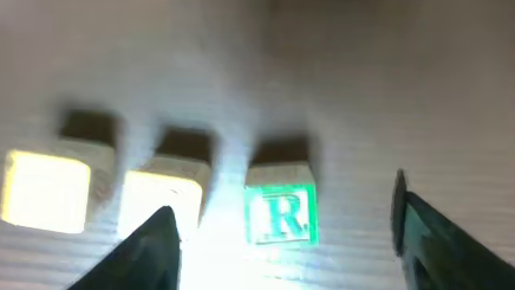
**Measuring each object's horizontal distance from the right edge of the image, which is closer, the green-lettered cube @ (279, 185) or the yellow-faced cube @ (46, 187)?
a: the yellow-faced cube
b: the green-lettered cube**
b

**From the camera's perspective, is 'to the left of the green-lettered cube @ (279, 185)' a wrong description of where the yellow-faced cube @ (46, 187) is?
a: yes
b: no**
b

